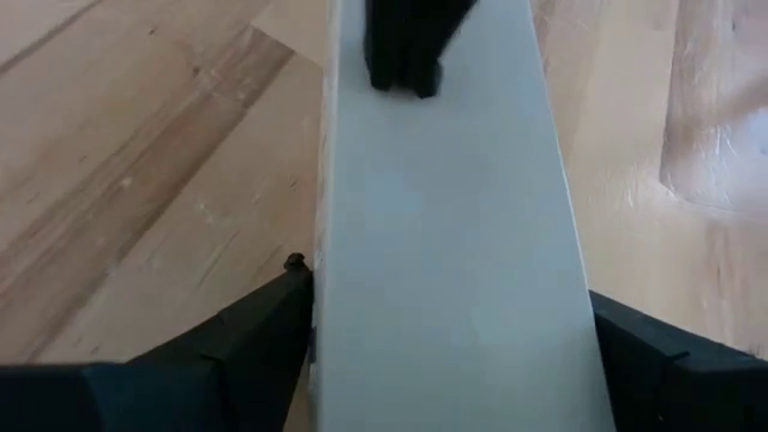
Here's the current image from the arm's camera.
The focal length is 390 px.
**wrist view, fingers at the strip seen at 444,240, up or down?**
up

